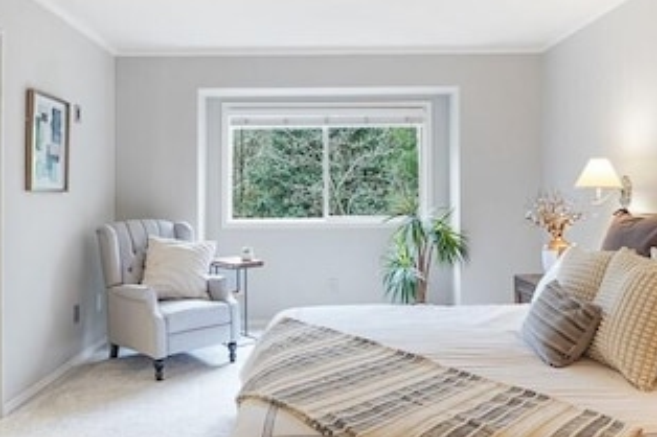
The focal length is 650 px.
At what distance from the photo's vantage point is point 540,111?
5461mm

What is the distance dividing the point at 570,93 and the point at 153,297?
11.0ft

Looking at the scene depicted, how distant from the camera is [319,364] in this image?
2192 mm

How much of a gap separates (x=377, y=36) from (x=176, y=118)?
1804mm

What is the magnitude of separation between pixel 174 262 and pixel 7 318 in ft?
4.30

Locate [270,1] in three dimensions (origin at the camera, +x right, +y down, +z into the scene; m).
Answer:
(-0.36, -1.34, 4.14)

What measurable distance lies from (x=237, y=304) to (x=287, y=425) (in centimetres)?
317

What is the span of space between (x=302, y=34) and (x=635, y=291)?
137 inches

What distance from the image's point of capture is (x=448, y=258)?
5.46 m

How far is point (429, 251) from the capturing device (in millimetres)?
5681

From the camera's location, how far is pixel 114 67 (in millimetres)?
5502

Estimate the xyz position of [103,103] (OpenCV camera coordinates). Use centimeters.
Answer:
(-180, -91, 526)

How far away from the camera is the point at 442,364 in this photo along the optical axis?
219cm

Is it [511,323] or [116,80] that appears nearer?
[511,323]

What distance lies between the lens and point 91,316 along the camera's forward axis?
16.0 ft

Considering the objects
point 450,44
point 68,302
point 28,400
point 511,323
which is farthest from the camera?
point 450,44

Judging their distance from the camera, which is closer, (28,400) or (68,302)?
(28,400)

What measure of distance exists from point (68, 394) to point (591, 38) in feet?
13.6

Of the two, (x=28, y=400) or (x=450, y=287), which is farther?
(x=450, y=287)

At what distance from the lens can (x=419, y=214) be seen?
6002mm

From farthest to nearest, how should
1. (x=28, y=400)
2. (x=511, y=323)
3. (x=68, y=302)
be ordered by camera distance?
(x=68, y=302)
(x=28, y=400)
(x=511, y=323)

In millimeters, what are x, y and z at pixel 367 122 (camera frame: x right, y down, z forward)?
(353, -874, 6073)

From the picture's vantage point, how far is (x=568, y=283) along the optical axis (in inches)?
102
